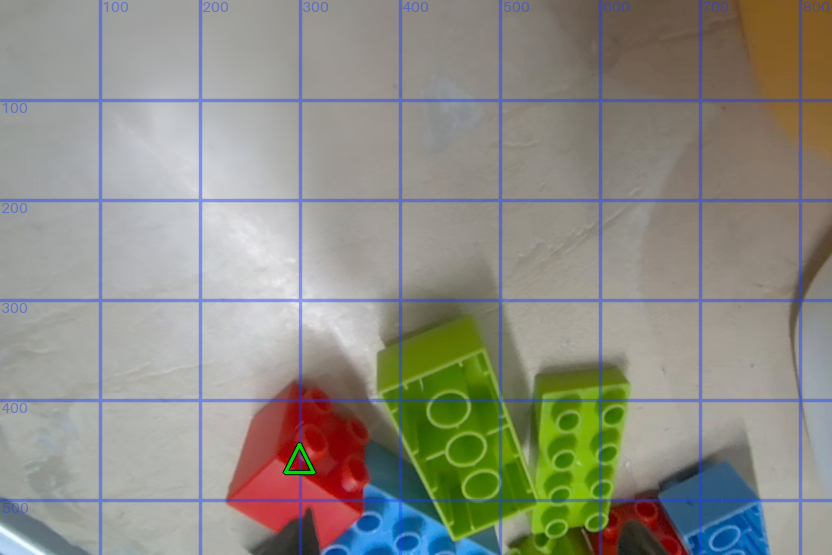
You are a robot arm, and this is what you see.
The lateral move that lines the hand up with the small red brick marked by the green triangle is 4.4 centimeters left.
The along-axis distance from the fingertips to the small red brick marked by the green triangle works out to 3.2 centimeters.
